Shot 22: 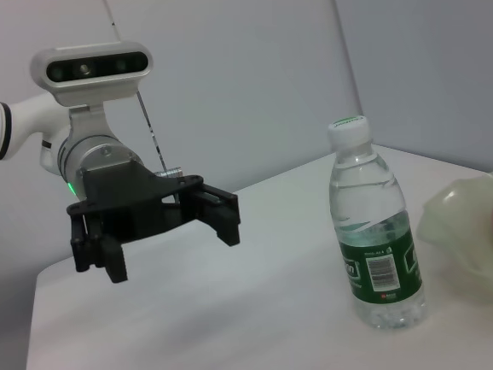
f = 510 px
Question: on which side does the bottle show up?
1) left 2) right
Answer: 2) right

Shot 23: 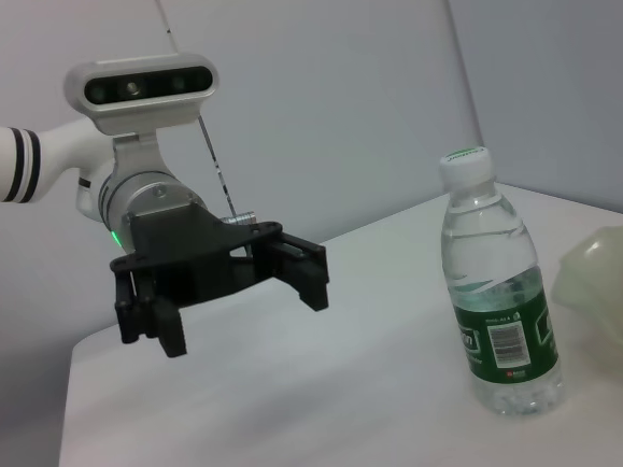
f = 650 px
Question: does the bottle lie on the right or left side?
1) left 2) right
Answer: 2) right

